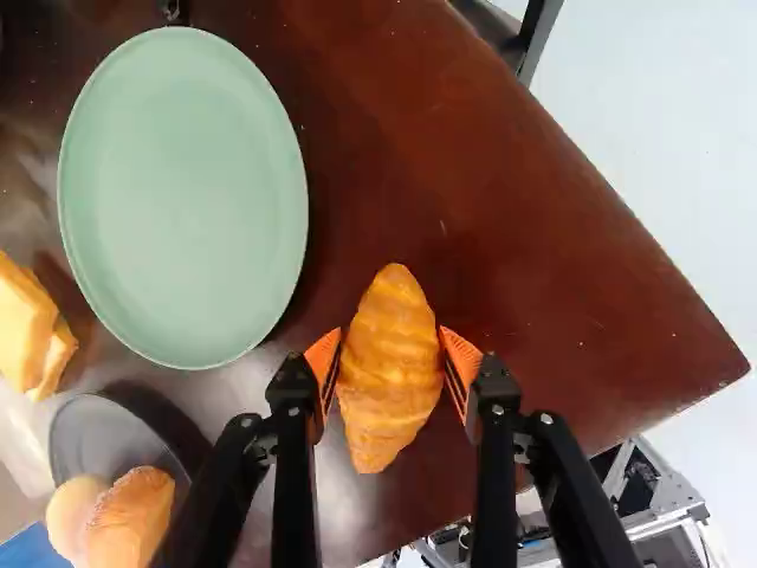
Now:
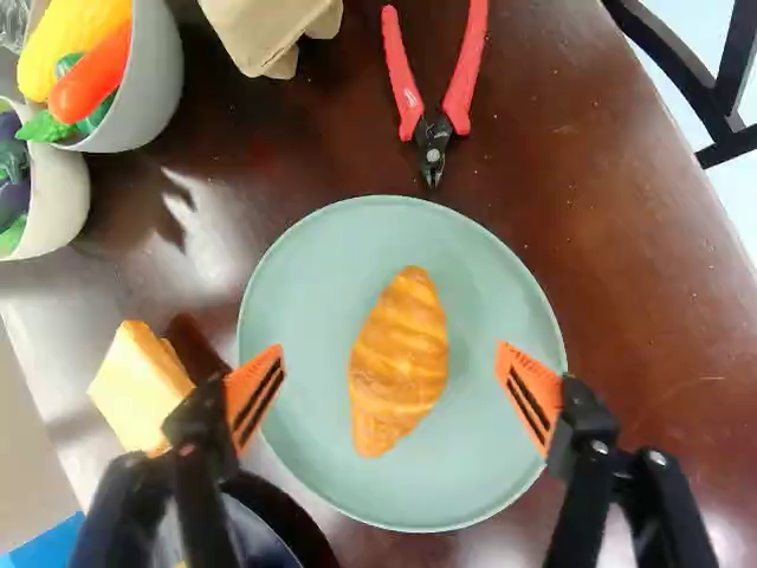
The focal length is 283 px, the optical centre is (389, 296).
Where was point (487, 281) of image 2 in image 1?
[222, 81]
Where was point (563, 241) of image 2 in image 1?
[282, 29]
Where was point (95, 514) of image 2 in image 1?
on the gripper
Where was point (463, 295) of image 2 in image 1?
[212, 106]
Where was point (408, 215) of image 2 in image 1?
[151, 49]
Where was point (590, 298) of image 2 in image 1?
[315, 73]
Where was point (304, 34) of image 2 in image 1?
out of view
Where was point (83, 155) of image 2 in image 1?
out of view
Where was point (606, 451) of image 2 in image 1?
on the gripper
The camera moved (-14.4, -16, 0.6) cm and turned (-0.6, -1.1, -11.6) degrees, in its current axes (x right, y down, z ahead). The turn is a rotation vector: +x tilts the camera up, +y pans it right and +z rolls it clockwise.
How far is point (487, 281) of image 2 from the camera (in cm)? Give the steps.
Match in image 1: (222, 81)
Lens distortion: small
Corrected for the turn = (222, 81) rotated by (0.6, 1.1, 11.6) degrees = (274, 50)
Shift in y = 50 - 281 = -231 px
Pixels from centre = 50 - 296 = -246 px
Depth = (focal length * move down - pixels from centre * move ahead) / shift = (283 * (-16) - (-246) * 0.6) / (-231) = (-4528 - (-147.6)) / (-231) = -4380.4 / (-231) = 19.0 cm
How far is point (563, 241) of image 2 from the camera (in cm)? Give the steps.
Match in image 1: (282, 29)
Lens distortion: small
Corrected for the turn = (282, 29) rotated by (0.6, 1.1, 11.6) degrees = (343, 9)
Shift in y = 9 - 241 = -232 px
Pixels from centre = 9 - 296 = -287 px
Depth = (focal length * move down - pixels from centre * move ahead) / shift = (283 * (-16) - (-287) * 0.6) / (-232) = (-4528 - (-172.2)) / (-232) = -4355.8 / (-232) = 18.8 cm
